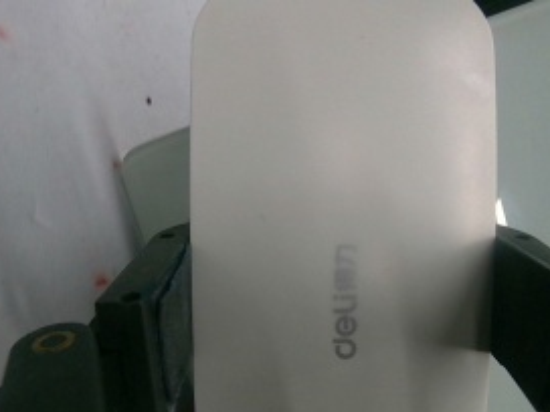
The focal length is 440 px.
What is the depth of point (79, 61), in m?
0.117
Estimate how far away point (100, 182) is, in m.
0.113
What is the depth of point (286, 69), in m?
0.081
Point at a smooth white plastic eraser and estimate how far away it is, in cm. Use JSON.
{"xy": [342, 136], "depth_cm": 8.2}
